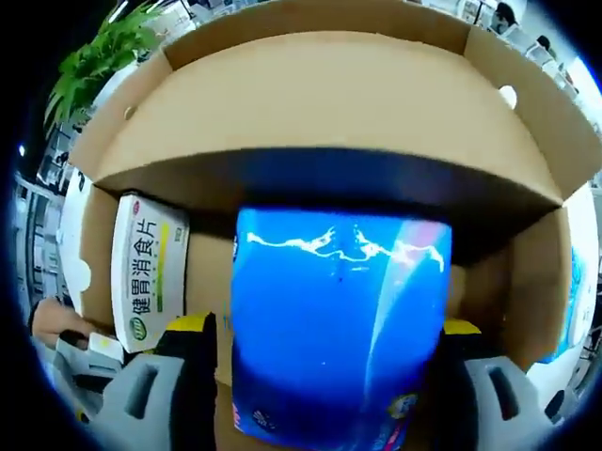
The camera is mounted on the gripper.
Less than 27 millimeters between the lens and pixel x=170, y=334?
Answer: No.
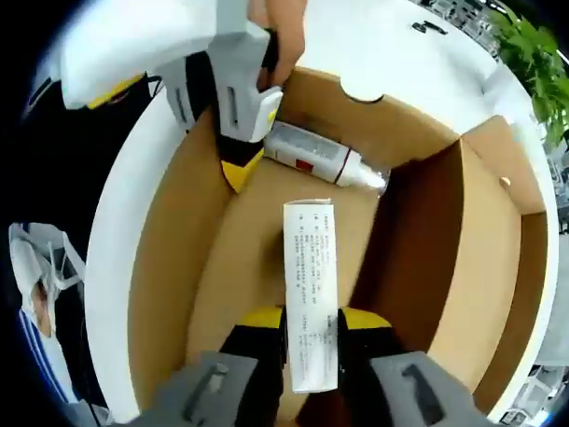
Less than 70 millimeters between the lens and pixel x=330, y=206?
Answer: No.
